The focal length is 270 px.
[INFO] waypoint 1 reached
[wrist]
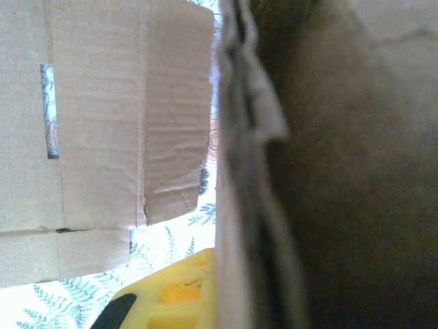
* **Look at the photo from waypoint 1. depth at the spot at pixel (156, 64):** 7.1 inches
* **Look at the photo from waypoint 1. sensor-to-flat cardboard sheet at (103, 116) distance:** 6.8 inches
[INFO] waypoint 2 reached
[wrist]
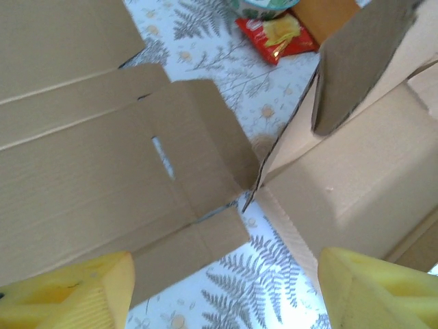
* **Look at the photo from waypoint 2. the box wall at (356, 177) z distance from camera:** 12.9 inches
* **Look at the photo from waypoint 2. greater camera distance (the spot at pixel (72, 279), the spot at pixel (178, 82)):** the spot at pixel (178, 82)
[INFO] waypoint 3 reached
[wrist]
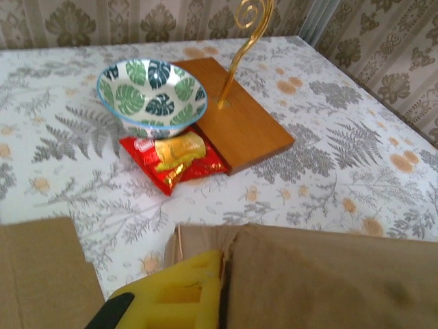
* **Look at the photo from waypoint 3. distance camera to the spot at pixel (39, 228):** 8.6 inches
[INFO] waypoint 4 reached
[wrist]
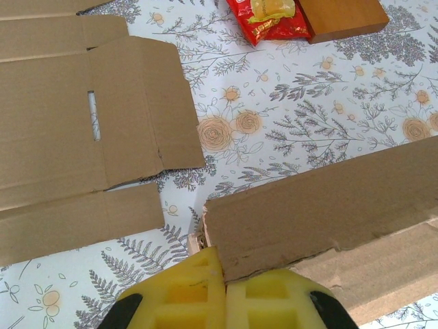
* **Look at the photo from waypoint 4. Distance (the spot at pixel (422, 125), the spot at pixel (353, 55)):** 5.0 inches
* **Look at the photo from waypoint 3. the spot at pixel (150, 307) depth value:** 2.4 inches
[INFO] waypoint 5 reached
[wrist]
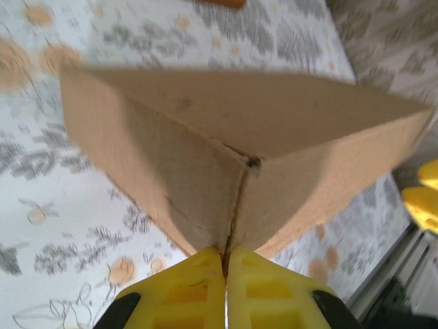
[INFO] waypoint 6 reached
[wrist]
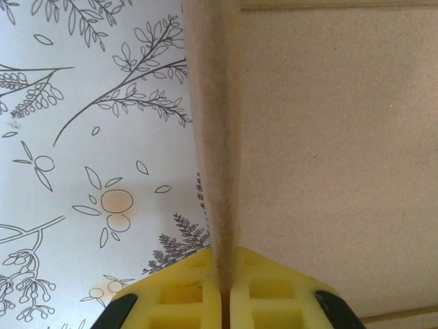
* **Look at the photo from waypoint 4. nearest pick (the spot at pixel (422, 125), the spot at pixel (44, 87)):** the spot at pixel (44, 87)
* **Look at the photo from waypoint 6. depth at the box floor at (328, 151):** 4.4 inches
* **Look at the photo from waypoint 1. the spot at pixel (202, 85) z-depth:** 7.8 inches
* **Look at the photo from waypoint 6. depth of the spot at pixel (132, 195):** 4.3 inches
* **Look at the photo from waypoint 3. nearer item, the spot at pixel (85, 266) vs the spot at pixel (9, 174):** the spot at pixel (85, 266)
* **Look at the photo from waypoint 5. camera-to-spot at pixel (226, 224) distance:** 3.7 inches
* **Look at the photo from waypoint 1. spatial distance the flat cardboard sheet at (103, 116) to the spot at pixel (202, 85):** 2.9 inches
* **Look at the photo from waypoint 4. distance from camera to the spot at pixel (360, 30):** 14.1 inches
